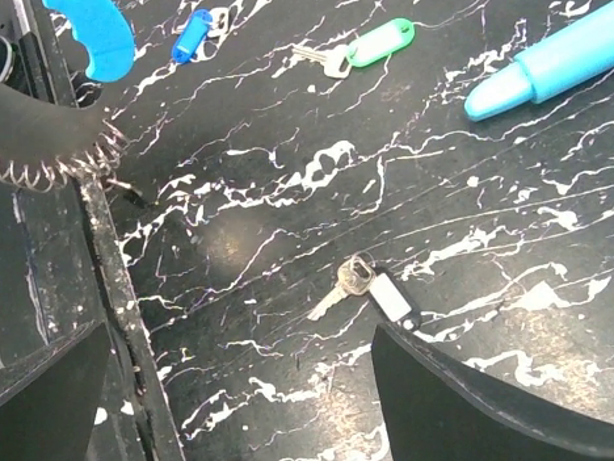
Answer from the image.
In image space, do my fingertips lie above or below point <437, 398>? above
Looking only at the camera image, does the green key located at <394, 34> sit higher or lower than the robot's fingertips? higher
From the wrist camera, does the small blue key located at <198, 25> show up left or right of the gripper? left
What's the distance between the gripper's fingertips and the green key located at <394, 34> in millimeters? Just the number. 297
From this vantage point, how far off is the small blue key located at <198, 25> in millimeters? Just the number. 436
